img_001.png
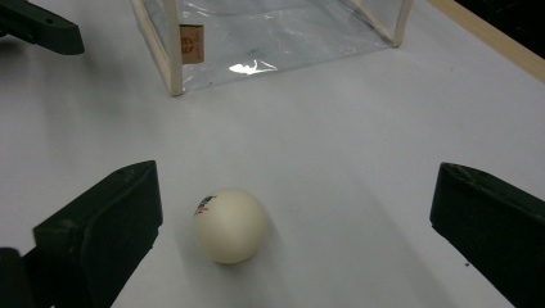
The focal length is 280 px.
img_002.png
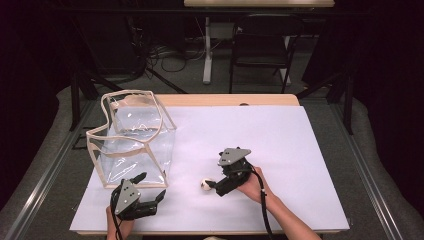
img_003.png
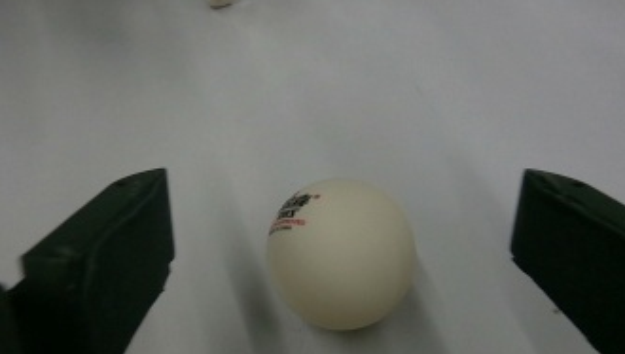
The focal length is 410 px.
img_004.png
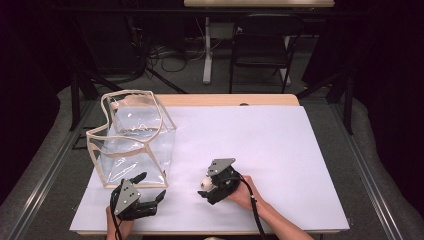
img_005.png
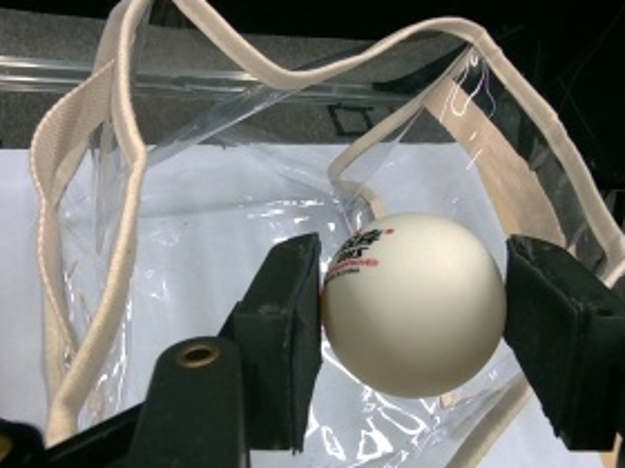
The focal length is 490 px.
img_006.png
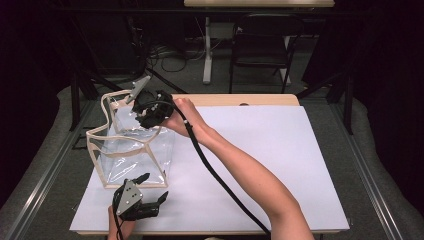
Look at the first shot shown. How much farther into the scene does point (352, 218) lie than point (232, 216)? ~0.045 metres
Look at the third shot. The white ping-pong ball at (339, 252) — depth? ~0.095 metres
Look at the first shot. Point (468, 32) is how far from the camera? ~0.344 metres
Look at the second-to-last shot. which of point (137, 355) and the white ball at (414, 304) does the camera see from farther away point (137, 355)
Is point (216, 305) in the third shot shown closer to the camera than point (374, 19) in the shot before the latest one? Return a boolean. true
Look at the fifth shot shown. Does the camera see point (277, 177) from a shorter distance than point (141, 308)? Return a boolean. false
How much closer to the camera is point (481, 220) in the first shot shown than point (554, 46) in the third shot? 0.112 metres
